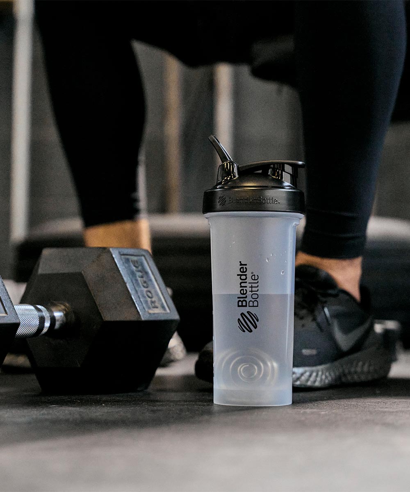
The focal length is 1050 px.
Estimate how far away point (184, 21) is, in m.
1.368
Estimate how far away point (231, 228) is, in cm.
95.0
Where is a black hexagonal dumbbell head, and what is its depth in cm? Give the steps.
Pixel: (101, 320)
Edges: (95, 392), (105, 248)
Size in pixels = √((105 − 95)² + (392 − 248)²) = 144 px
Actual size ≈ 14.6 cm
Distance from the camera = focal length × actual size ÷ size in pixels = 1050 × 14.6 ÷ 144 = 106.5 cm
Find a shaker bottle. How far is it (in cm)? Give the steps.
Pixel: (254, 279)
Edges: (254, 162), (254, 405)
Size in pixels = 405 − 162 = 243 px
Actual size ≈ 21.9 cm
Distance from the camera = focal length × actual size ÷ size in pixels = 1050 × 21.9 ÷ 243 = 94.6 cm
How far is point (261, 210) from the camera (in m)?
0.933
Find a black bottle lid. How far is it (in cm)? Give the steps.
Pixel: (253, 186)
Edges: (207, 190), (302, 192)
Size in pixels = √((302 − 207)² + (192 − 190)²) = 95 px
Actual size ≈ 8.6 cm
Distance from the camera = focal length × actual size ÷ size in pixels = 1050 × 8.6 ÷ 95 = 95.1 cm
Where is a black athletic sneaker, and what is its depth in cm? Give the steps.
Pixel: (328, 336)
Edges: (202, 349), (382, 334)
Size in pixels = √((382 − 202)² + (349 − 334)²) = 181 px
Actual size ≈ 19.6 cm
Distance from the camera = focal length × actual size ÷ size in pixels = 1050 × 19.6 ÷ 181 = 113.7 cm
